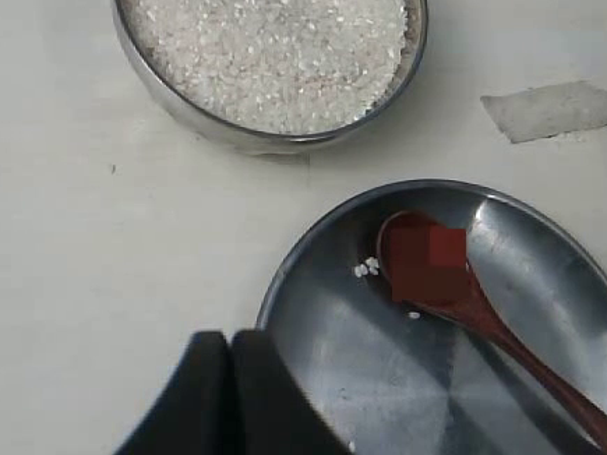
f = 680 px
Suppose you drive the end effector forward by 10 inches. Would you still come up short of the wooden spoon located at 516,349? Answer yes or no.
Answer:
no
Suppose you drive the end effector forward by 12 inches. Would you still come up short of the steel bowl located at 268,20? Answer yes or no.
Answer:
no
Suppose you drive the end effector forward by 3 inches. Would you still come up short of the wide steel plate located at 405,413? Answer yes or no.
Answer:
yes
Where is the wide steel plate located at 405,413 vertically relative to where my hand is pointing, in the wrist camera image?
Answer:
down 5 inches
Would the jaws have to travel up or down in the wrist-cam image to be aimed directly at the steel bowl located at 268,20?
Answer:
up
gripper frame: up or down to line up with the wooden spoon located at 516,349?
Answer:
down
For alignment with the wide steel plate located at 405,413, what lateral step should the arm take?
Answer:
right 3 inches
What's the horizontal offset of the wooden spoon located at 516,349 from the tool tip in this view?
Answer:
right 5 inches
